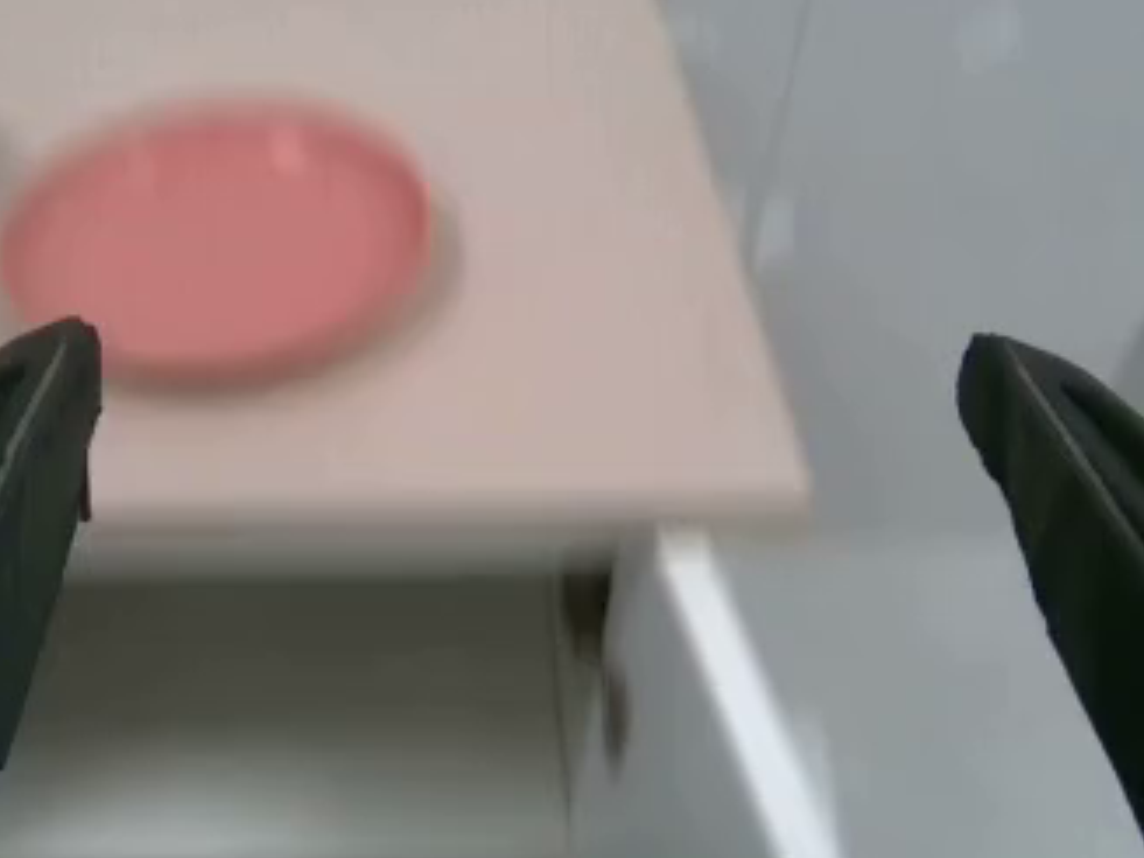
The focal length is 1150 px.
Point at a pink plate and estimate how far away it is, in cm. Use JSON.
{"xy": [222, 229], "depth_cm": 50.4}
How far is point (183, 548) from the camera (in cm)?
40.9
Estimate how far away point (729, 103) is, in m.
0.96
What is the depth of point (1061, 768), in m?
1.10
